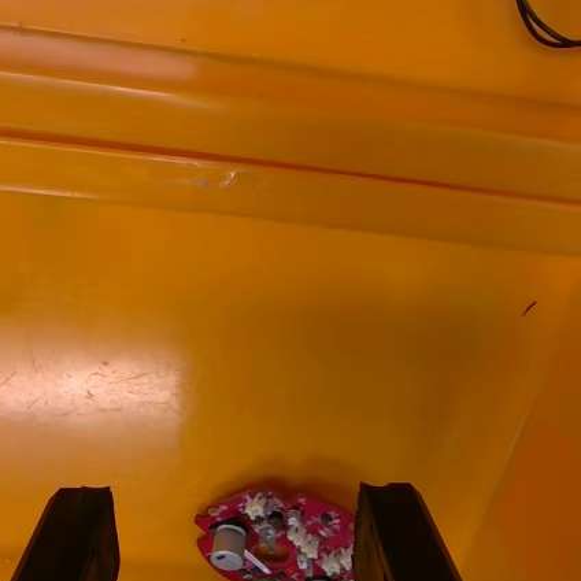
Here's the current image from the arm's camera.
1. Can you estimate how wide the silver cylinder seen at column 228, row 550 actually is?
1.5 cm
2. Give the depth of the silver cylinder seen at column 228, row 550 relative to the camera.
25.8 cm
